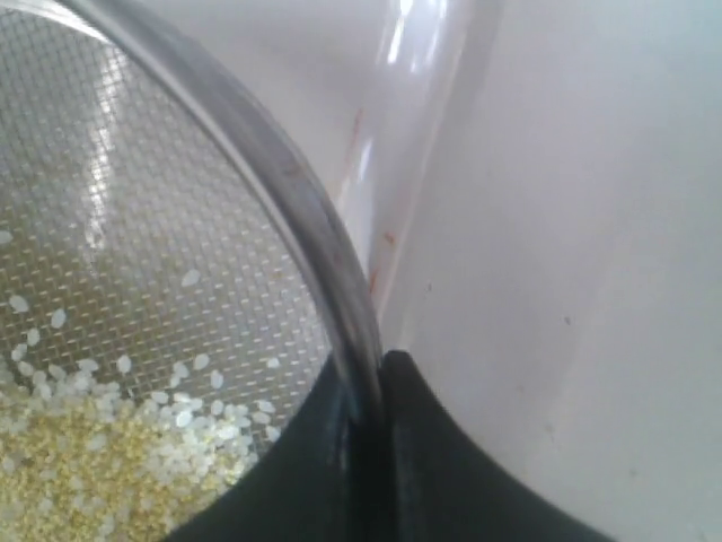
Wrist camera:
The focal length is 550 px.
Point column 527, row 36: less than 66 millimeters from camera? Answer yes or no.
no
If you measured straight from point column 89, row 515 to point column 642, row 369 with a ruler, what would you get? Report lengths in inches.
roughly 5.7 inches
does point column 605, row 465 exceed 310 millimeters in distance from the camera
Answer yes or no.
no
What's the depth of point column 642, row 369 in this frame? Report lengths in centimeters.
roughly 14.3 centimeters
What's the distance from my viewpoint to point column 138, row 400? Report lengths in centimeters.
roughly 14.2 centimeters
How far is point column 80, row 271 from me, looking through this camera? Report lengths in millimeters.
roughly 137 millimeters
